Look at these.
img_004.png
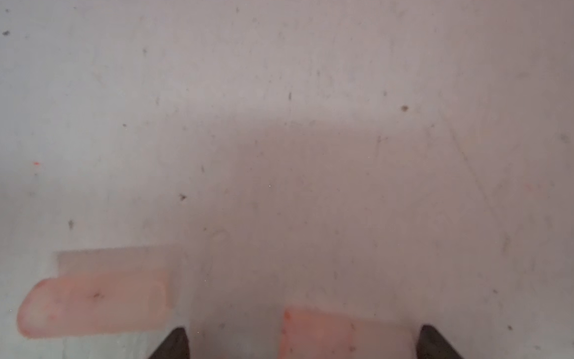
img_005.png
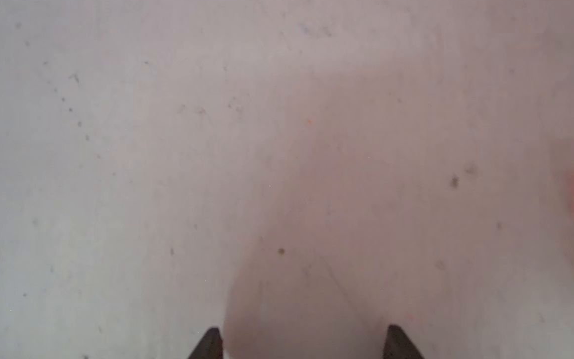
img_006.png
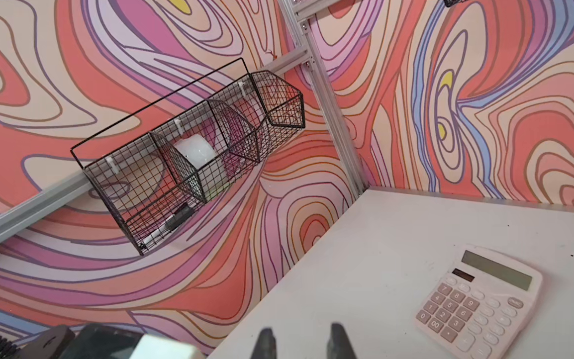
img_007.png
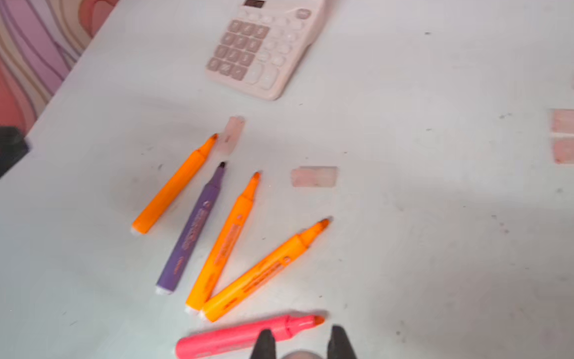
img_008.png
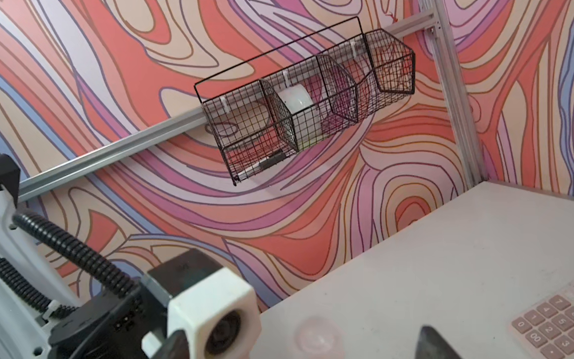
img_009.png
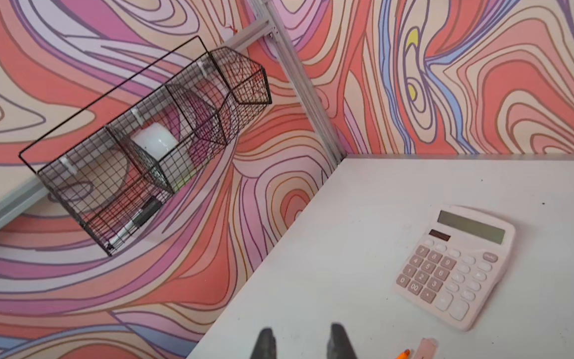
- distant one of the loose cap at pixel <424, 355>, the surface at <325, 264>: surface at <325, 264>
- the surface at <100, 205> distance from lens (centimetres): 57.7
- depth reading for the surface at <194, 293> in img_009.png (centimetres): 71.0
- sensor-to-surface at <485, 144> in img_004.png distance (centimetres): 9.4
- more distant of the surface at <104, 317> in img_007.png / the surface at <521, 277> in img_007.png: surface at <104, 317> in img_007.png
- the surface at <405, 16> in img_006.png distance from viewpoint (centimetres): 61.5
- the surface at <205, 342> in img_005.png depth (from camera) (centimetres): 9.0
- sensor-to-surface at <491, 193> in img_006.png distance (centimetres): 66.9
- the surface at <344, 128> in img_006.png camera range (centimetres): 87.8
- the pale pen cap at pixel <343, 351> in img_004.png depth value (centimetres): 10.2
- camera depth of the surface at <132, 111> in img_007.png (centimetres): 44.1
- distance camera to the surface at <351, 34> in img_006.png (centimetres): 72.1
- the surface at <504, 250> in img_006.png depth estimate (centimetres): 53.3
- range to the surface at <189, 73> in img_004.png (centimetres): 9.9
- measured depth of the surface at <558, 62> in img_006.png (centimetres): 48.2
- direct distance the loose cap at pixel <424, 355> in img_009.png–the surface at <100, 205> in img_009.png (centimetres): 53.1
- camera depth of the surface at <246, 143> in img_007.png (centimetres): 34.1
